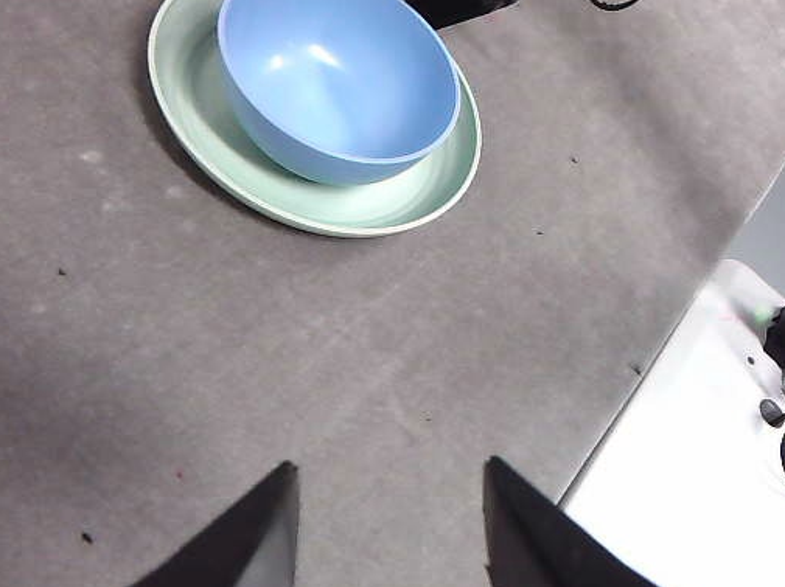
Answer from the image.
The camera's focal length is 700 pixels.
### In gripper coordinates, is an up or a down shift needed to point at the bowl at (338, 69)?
You'd move up.

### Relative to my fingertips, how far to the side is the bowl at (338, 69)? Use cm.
From here, 3.7 cm left.

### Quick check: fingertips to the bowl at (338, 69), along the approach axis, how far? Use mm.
Around 370 mm forward.

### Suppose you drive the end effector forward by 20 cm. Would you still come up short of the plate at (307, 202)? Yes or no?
yes

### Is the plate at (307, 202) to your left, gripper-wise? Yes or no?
yes

